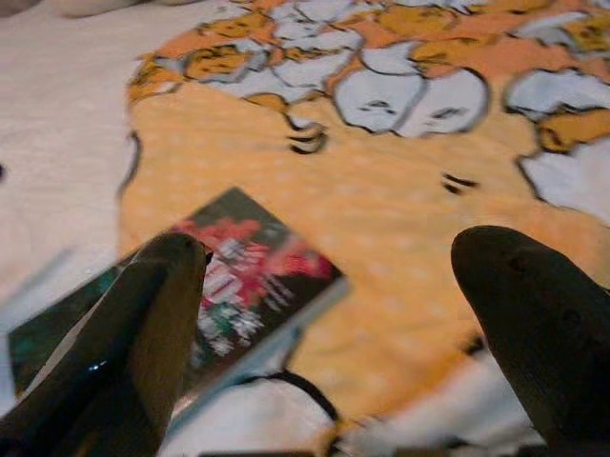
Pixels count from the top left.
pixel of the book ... 238,285
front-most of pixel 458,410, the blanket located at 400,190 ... pixel 458,410
